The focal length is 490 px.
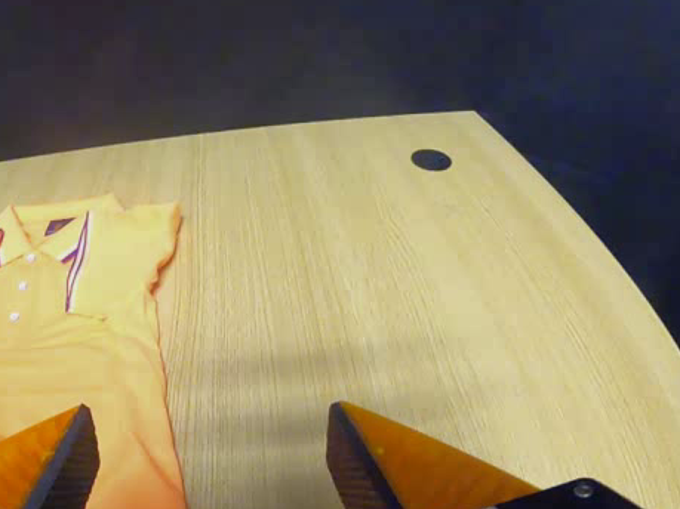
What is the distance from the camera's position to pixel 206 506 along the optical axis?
254 mm

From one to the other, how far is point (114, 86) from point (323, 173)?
1.046 ft

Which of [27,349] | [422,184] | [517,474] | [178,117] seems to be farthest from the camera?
[178,117]

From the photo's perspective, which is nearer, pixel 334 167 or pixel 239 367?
pixel 239 367

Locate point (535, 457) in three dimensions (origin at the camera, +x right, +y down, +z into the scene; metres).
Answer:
(0.148, 0.158, 0.284)

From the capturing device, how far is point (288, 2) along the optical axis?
51.1 cm

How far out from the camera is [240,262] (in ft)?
1.429

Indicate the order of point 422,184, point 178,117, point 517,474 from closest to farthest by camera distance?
point 517,474 < point 422,184 < point 178,117

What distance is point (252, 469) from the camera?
279 millimetres

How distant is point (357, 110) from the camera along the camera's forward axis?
0.668m

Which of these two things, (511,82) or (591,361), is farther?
(511,82)

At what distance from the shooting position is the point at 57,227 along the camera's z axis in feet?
1.535

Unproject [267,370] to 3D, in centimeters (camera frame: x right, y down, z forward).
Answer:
(-5.0, 9.9, 34.3)

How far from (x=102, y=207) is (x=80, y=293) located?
0.527ft

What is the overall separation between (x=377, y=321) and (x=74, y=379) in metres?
0.246

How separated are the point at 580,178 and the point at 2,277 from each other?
32.32 inches

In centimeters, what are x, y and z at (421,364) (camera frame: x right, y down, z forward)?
(6.6, 9.4, 35.2)

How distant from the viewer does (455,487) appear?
101 millimetres

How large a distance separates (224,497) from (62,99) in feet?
1.996

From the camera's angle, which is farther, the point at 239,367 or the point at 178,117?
the point at 178,117

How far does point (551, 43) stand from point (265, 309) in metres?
0.606

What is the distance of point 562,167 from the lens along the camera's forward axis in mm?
726

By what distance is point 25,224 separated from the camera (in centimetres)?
47.0
